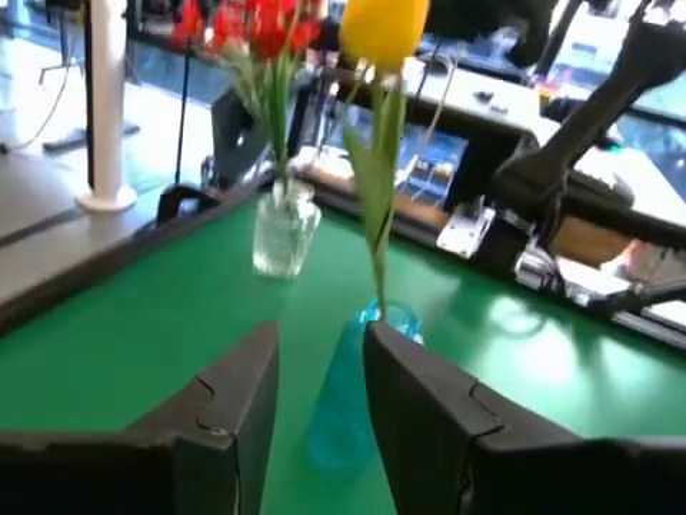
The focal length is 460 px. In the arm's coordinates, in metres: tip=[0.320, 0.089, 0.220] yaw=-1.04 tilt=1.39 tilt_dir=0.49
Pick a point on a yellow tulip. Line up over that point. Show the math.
Yellow tulip: pixel (380, 22)
Where the gripper would land: below the picture
Gap right in the picture: about 0.015 m
Gap up in the picture: about 0.111 m
Picture right, in the arm's axes = (cos(yaw), sin(yaw)) = (cos(-1.04), sin(-1.04)) = (0.506, -0.862)
Picture up, in the arm's axes = (-sin(yaw), cos(yaw)) = (0.862, 0.506)
Move = gap right * picture right + gap up * picture up = 0.015 * (0.506, -0.862) + 0.111 * (0.862, 0.506) = (0.103, 0.043) m
Goal = tip + move = (0.320, 0.089) + (0.103, 0.043) = (0.423, 0.132) m
Length of the move = sqrt(0.103^2 + 0.043^2) = 0.112 m
Lined up before the move (within 0.02 m)? 0.112 >= 0.02, so no
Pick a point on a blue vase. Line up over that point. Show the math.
Blue vase: pixel (342, 449)
Where the gripper would land: below the picture
Gap right in the picture: about 0.080 m
Gap up in the picture: about 0.138 m
Picture right, in the arm's axes = (cos(yaw), sin(yaw)) = (cos(-1.04), sin(-1.04)) = (0.506, -0.862)
Picture up, in the arm's axes = (-sin(yaw), cos(yaw)) = (0.862, 0.506)
Move = gap right * picture right + gap up * picture up = 0.080 * (0.506, -0.862) + 0.138 * (0.862, 0.506) = (0.159, 0.001) m
Goal = tip + move = (0.320, 0.089) + (0.159, 0.001) = (0.479, 0.090) m
Length of the move = sqrt(0.159^2 + 0.001^2) = 0.159 m
Lined up before the move (within 0.02 m)? 0.159 >= 0.02, so no
